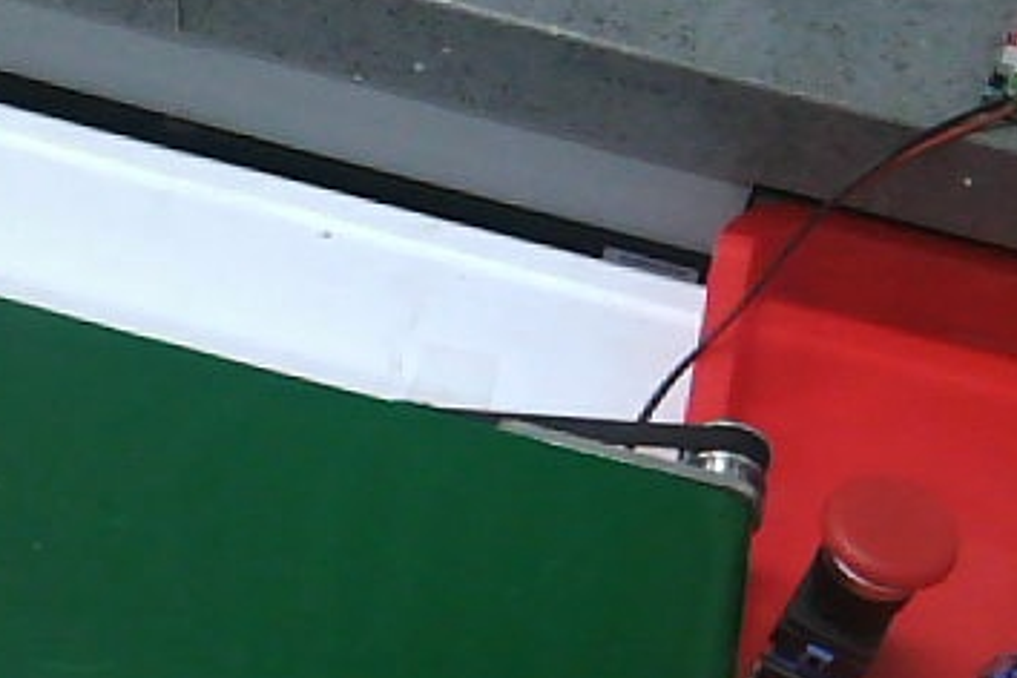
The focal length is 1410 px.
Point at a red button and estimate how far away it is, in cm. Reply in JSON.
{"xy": [889, 527], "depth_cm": 38.9}
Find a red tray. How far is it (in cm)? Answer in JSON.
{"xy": [900, 351], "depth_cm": 54.2}
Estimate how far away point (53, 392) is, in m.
0.40
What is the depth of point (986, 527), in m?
0.49
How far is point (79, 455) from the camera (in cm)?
38.4
